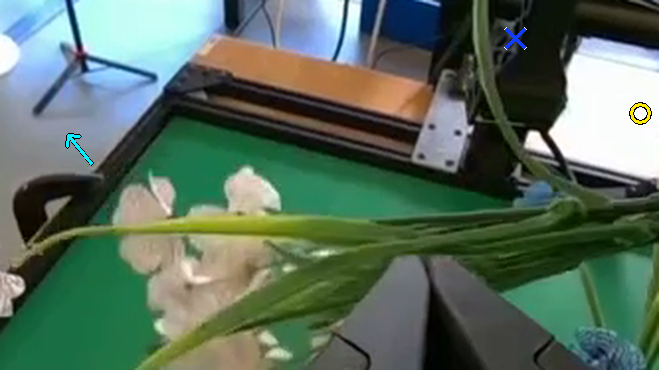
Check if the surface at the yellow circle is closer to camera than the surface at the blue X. No.
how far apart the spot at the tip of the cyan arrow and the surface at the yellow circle Approximately 2.03m.
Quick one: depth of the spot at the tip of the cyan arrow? Approximately 2.08m.
